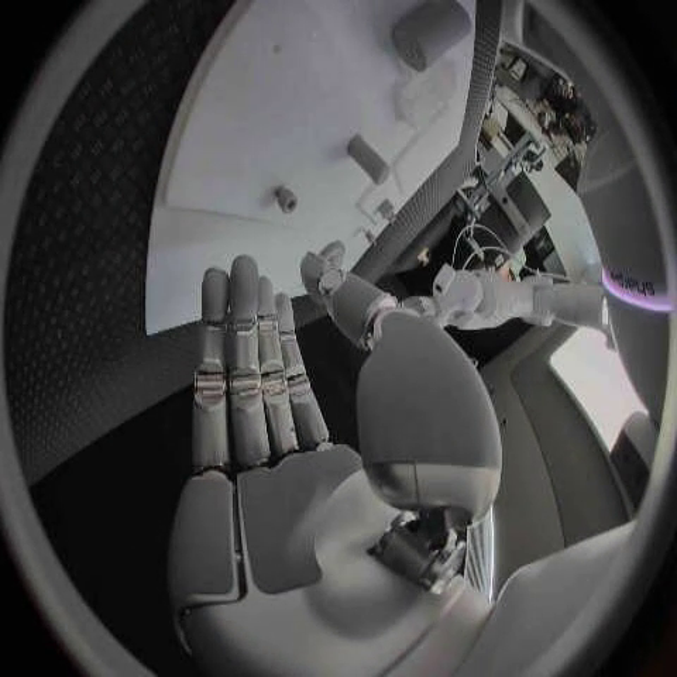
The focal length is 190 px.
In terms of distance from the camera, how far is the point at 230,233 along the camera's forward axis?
0.419 ft

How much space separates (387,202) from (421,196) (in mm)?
203

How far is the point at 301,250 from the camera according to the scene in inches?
8.95

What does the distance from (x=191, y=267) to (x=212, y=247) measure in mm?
21

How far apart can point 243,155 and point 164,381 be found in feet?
0.861

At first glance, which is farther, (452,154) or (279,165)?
(452,154)

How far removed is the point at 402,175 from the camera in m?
0.237

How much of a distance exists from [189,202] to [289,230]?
109 millimetres

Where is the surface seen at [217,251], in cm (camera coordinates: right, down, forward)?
(-9.5, -5.6, 13.2)

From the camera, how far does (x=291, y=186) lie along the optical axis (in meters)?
0.132

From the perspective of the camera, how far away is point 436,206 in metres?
0.542

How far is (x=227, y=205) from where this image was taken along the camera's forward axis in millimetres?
105

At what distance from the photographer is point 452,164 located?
1.080 ft

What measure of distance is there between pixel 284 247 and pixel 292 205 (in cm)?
7.4

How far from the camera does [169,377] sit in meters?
0.210

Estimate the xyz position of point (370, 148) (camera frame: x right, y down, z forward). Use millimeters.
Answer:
(30, -122, 122)

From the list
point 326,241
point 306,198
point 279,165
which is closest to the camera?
point 279,165

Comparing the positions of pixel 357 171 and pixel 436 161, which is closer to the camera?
pixel 357 171

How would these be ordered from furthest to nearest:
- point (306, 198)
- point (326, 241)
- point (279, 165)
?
point (326, 241) > point (306, 198) > point (279, 165)

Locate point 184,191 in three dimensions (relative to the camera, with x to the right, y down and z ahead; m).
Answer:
(-0.084, -0.066, 0.074)

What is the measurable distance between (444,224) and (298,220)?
1.639 metres

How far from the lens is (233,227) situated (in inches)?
4.93

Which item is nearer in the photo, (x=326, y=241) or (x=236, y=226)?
(x=236, y=226)
